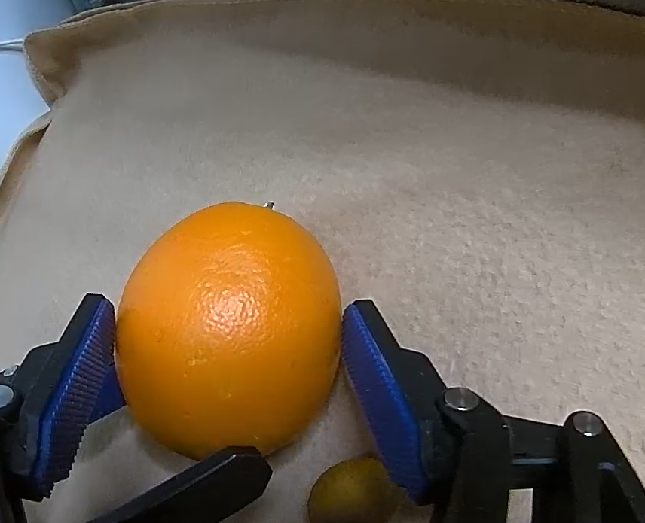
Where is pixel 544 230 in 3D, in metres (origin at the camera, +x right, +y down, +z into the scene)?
(0.065, -0.006, 0.124)

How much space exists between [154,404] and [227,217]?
2.04 inches

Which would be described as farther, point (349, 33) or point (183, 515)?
point (349, 33)

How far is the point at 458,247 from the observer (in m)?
0.134

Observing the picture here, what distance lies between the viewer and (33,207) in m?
0.231

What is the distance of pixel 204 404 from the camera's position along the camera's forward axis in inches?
4.09

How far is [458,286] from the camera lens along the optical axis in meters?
0.132

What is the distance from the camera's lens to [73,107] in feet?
0.777

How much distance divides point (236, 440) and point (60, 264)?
0.155 metres

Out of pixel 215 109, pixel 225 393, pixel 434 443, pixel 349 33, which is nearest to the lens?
pixel 434 443

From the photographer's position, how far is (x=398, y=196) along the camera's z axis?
0.477 feet

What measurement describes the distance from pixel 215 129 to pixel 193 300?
4.02 inches

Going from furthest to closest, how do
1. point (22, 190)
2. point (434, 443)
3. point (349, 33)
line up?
point (22, 190) → point (349, 33) → point (434, 443)

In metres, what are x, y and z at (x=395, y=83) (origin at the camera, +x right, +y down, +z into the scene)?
(0.027, -0.060, 0.151)

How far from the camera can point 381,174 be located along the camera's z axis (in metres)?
0.149

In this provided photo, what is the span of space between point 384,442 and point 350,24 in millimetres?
141

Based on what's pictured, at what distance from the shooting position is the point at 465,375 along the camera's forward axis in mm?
126

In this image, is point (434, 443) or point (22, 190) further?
point (22, 190)

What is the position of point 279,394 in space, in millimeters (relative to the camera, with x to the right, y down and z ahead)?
(-9, 32, 108)

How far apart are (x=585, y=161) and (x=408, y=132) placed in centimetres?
6.0

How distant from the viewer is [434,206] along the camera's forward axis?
14.0 cm

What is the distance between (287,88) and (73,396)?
0.448 ft

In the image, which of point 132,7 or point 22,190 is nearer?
point 132,7
